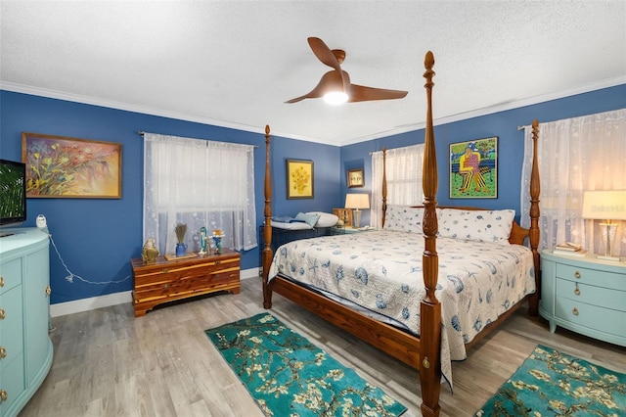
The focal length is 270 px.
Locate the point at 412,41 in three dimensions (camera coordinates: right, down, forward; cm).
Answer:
(72, -122, 196)

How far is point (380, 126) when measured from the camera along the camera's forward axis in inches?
172

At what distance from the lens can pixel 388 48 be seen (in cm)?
205

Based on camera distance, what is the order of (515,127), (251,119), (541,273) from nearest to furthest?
(541,273)
(515,127)
(251,119)

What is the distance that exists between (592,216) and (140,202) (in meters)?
4.79

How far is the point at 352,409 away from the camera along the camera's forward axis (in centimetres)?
162

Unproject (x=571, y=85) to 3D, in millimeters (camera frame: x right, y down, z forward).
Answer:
(2656, -1260, 2764)

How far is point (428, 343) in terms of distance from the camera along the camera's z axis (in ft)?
5.13

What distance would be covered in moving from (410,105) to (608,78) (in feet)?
5.93

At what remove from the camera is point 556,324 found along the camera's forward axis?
8.21 feet

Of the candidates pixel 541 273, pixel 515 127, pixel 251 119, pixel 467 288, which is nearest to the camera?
pixel 467 288

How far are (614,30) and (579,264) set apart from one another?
1.79m

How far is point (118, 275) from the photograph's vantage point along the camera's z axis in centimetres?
329

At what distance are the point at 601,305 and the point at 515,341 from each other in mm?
707

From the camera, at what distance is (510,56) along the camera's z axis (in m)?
2.17

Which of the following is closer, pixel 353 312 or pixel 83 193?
pixel 353 312

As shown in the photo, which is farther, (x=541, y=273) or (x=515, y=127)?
(x=515, y=127)

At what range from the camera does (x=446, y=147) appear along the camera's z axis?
12.9 ft

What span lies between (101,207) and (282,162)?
2.63 m

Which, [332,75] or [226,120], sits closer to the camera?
[332,75]

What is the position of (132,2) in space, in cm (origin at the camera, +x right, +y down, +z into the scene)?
(-104, -119, 156)

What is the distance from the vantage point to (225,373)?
1979 millimetres

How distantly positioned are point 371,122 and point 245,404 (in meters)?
3.77
